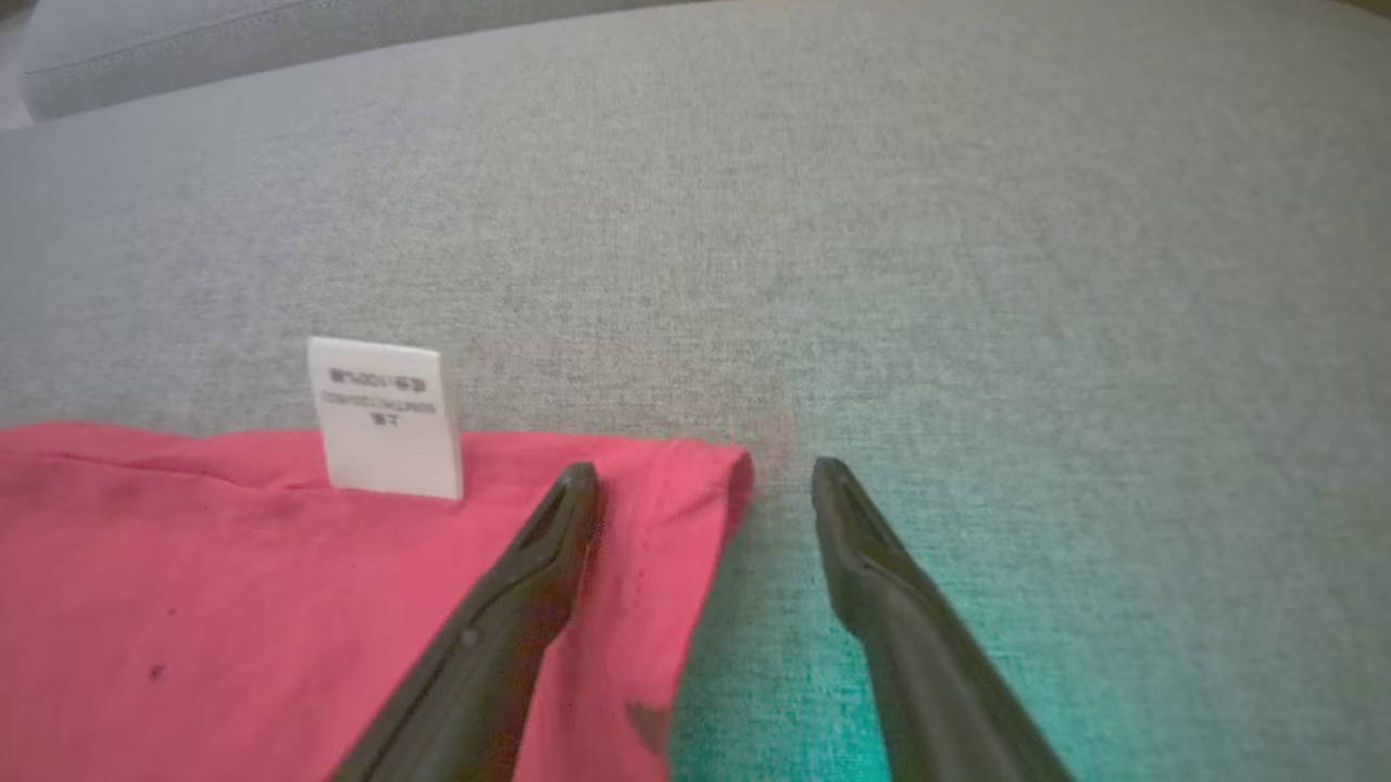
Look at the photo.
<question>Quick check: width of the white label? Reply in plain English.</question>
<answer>About 2.6 cm across.</answer>
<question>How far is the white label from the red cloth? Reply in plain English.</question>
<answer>Close to 5.4 cm.</answer>
